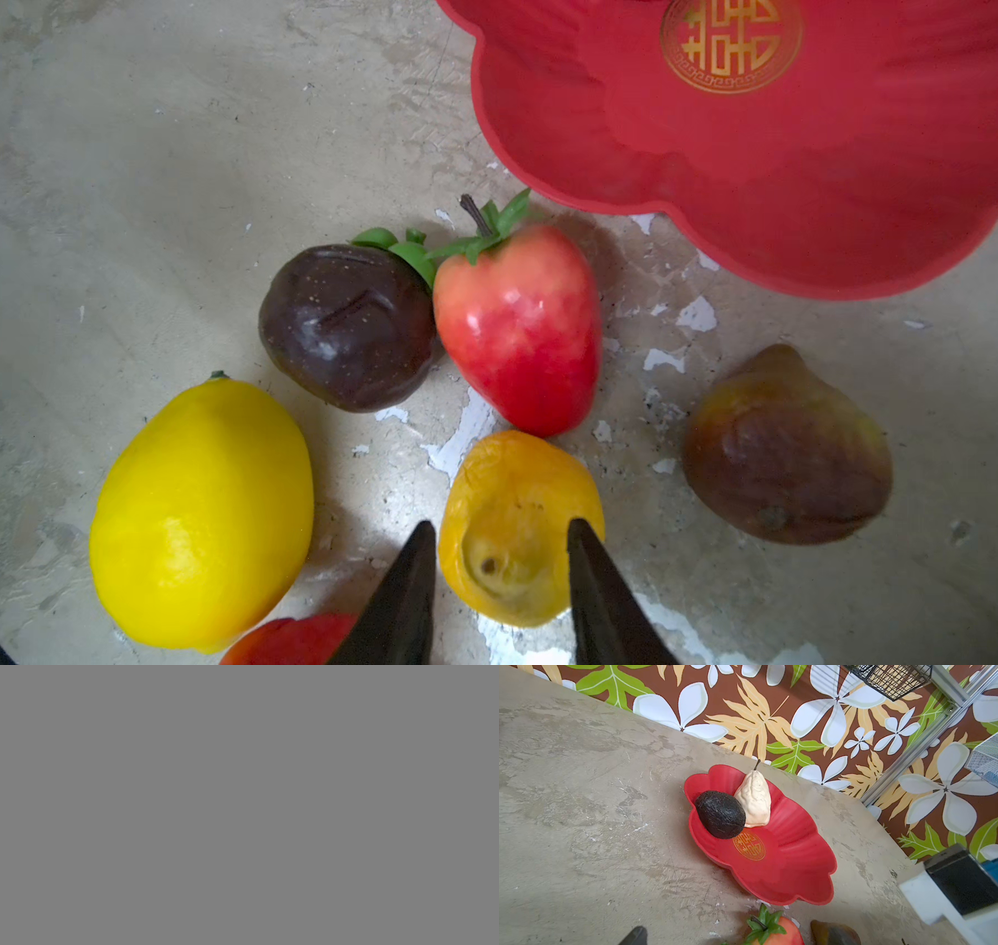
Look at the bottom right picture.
- Check whether the red fruit bowl at [794, 870] lies right of the TCP.
- Yes
- How much reach is still needed along the approach axis to get level with the red fruit bowl at [794, 870]? [cm]
- ~23.2 cm
